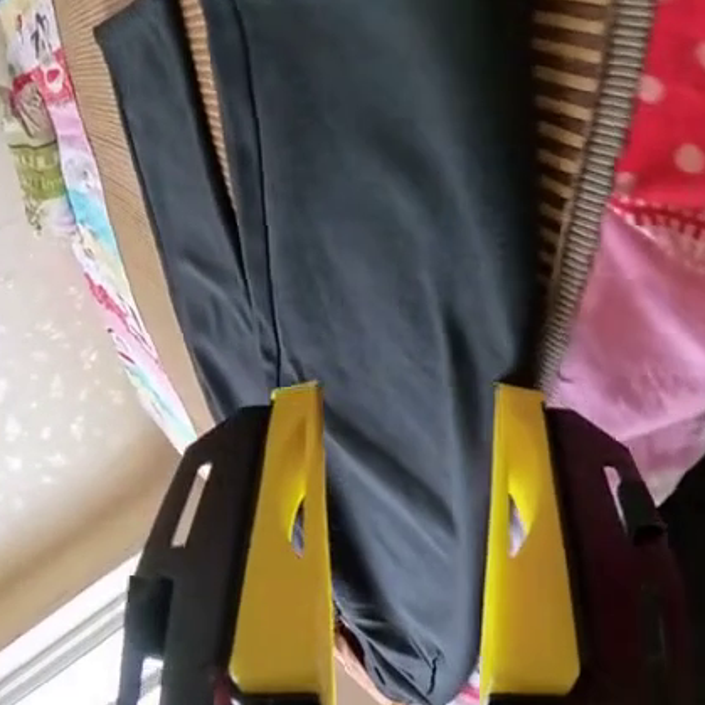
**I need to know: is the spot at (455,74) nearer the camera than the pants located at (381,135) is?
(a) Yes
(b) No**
(a) Yes

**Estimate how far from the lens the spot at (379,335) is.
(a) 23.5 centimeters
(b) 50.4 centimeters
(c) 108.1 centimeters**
(a) 23.5 centimeters

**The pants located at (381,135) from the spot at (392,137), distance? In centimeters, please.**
0.7 centimeters

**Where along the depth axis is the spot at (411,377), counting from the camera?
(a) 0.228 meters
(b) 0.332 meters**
(a) 0.228 meters

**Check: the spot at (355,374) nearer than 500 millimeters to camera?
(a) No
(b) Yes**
(b) Yes

